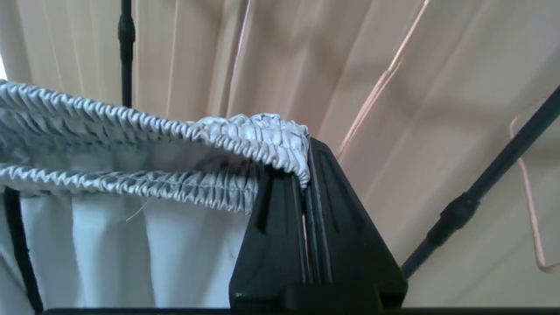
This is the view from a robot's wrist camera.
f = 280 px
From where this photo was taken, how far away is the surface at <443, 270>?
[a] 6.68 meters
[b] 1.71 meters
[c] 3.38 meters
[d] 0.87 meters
[d]
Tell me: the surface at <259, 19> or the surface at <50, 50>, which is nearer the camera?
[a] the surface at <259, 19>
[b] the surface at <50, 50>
[a]
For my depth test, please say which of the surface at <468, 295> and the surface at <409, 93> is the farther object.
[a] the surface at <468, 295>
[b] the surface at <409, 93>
[a]
